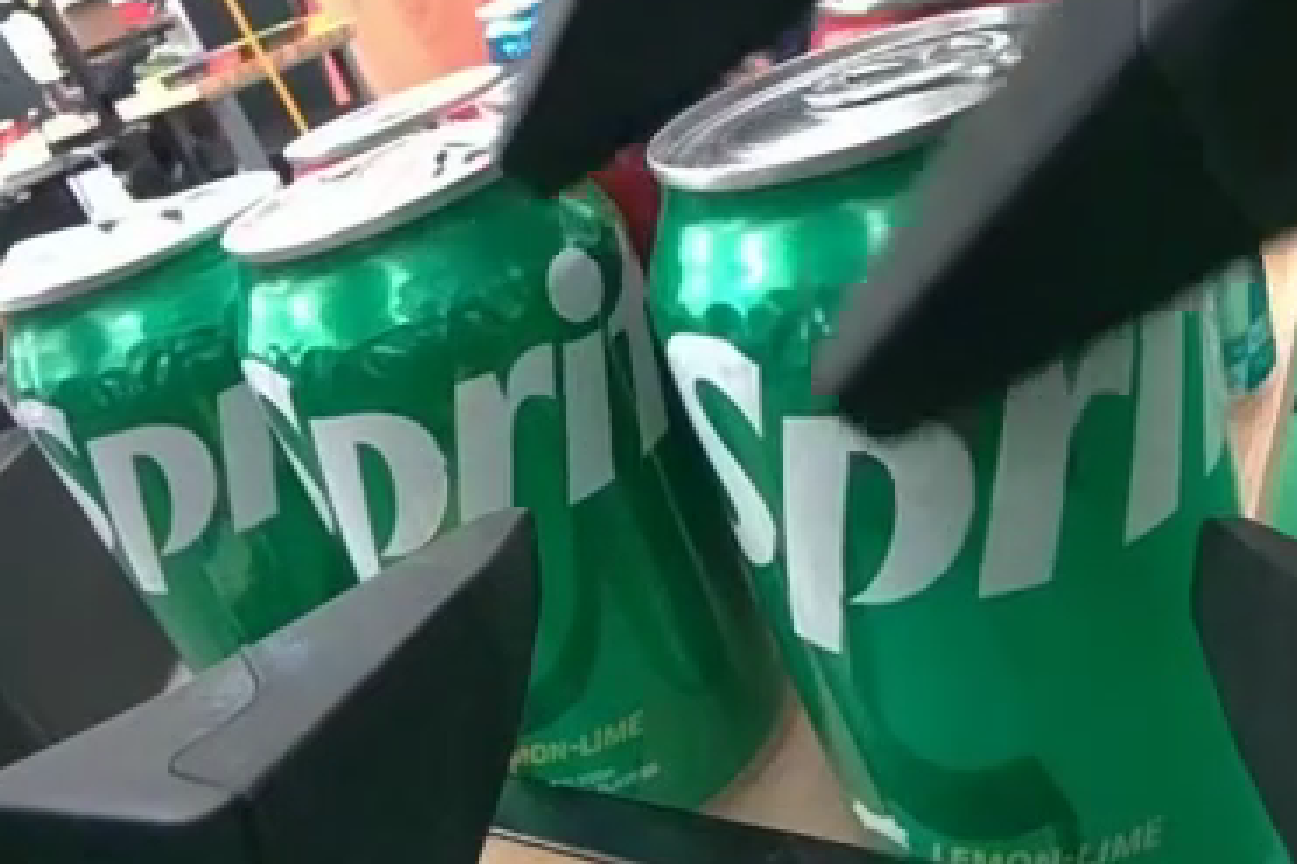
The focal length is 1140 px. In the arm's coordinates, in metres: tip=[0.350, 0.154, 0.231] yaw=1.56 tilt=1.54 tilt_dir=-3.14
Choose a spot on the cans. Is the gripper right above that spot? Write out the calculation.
Cans: pixel (854, 771)
Where the gripper would land: below the image
Offset right in the image ≈ -0.014 m
Offset up in the image ≈ 0.032 m
Image right, in the arm's axes = (cos(yaw), sin(yaw)) = (cos(1.56), sin(1.56)) = (0.011, 1.000)
Image up, in the arm's axes = (-sin(yaw), cos(yaw)) = (-1.000, 0.011)
Move = offset right × image right + offset up × image up = -0.014 × (0.011, 1.000) + 0.032 × (-1.000, 0.011) = (-0.032, -0.014) m
New position = tip + move = (0.350, 0.154) + (-0.032, -0.014) = (0.318, 0.140) m
Length of the move = √((-0.032)² + (-0.014)²) = 0.035 m
Lined up (within 0.02 m)? 0.035 ≥ 0.02, so no
